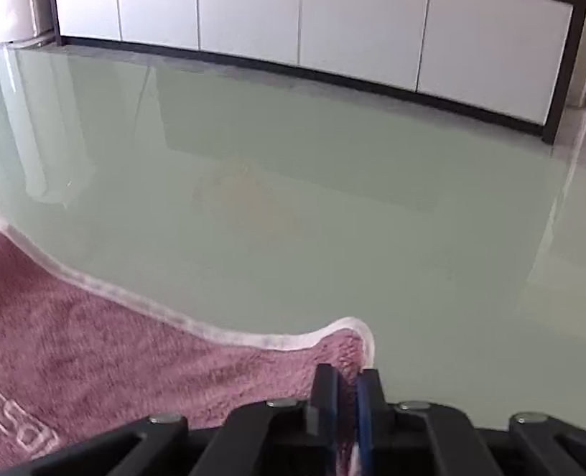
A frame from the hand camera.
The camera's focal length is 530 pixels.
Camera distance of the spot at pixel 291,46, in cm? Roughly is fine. 154 centimetres
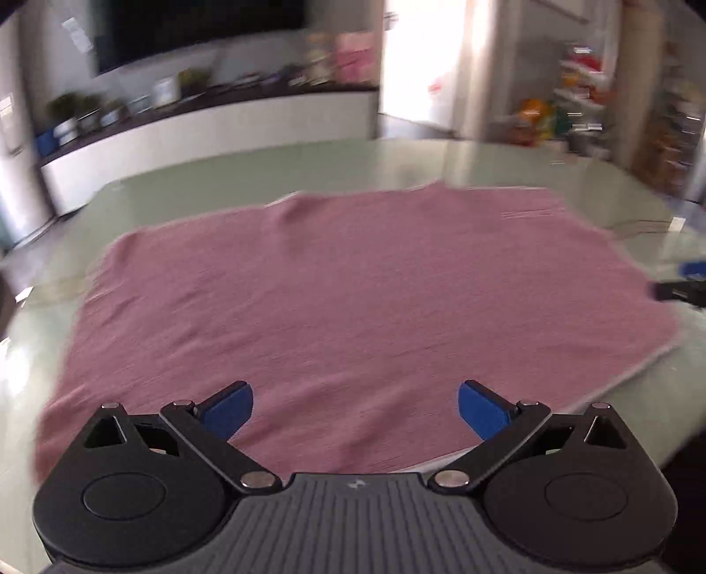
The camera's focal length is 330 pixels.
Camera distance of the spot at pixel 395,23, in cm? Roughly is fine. 198 centimetres
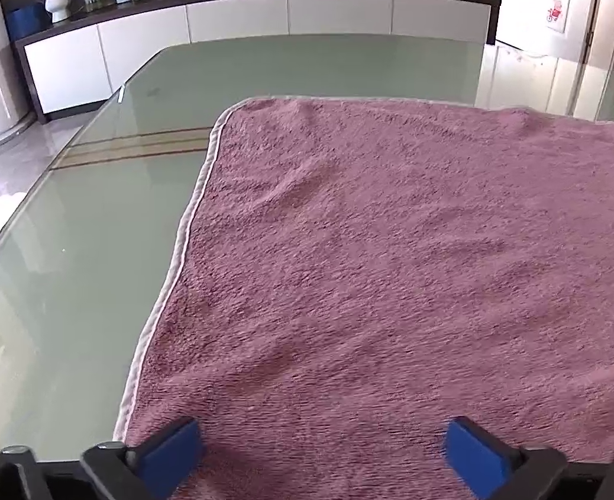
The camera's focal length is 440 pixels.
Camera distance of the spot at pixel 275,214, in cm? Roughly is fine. 25 centimetres
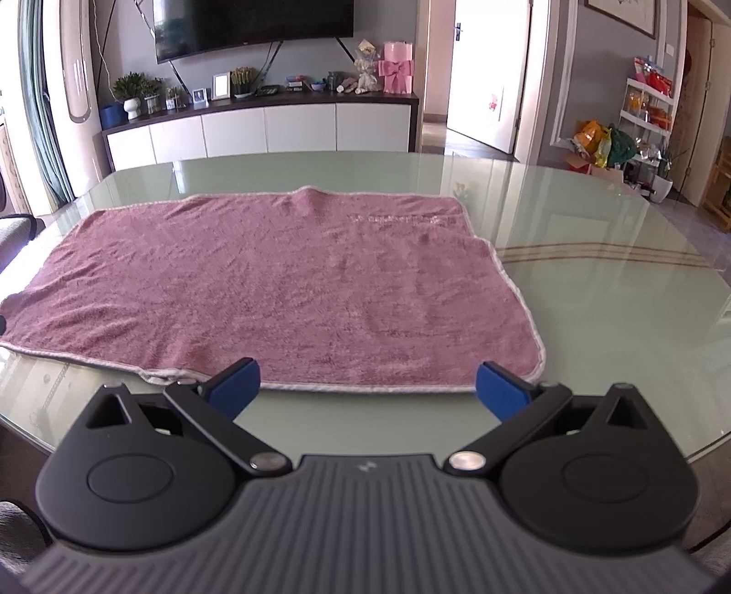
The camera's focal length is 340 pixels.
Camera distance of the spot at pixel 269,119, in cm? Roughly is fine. 154 centimetres
